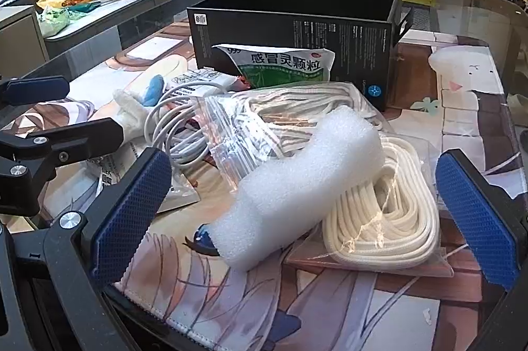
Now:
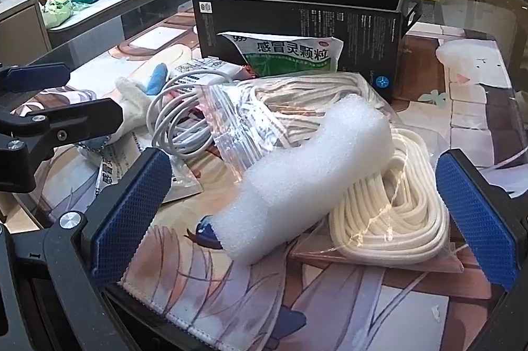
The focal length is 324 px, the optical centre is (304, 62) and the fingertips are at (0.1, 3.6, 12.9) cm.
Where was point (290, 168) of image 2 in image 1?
[282, 177]
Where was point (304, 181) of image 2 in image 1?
[296, 190]
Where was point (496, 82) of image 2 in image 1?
[488, 88]
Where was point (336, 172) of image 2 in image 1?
[328, 181]
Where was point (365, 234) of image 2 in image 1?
[356, 240]
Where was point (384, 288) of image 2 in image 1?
[376, 292]
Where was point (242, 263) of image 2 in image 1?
[239, 270]
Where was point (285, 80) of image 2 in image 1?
[278, 92]
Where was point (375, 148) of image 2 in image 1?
[365, 158]
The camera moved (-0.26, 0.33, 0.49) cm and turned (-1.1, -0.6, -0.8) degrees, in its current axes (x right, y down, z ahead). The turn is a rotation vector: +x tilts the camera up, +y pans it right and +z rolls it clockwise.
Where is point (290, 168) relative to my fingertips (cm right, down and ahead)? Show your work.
Same point in image 1: (282, 177)
Lens distortion: small
With the camera's turn undone = (282, 177) rotated by (1.1, 0.6, 0.8) degrees = (284, 170)
Shift in x = 284 - 290 = -6 px, too small to triangulate
Estimated depth: about 12.8 cm
Right of the camera = (x - centre x) * depth / focal length = (290 - 304) * 12.8 / 324 = -0.6 cm
Down from the camera = (y - centre y) * depth / focal length = (168 - 62) * 12.8 / 324 = 4.2 cm
Offset = (right, down, depth) - fingertips = (-0.6, 4.2, 12.8) - (0.1, 3.6, 12.9) = (-0.7, 0.6, -0.1) cm
Between the fingers? yes
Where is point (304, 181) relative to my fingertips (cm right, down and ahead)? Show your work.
Same point in image 1: (296, 190)
Lens distortion: small
With the camera's turn undone = (296, 190) rotated by (1.1, 0.6, 0.8) degrees = (298, 183)
Shift in x = 298 - 304 = -6 px, too small to triangulate
Estimated depth: about 12.6 cm
Right of the camera: about 0.0 cm
Down from the camera: about 4.9 cm
Offset = (right, down, depth) - fingertips = (0.0, 4.9, 12.6) - (0.1, 3.6, 12.9) = (-0.1, 1.3, -0.3) cm
Between the fingers? maybe
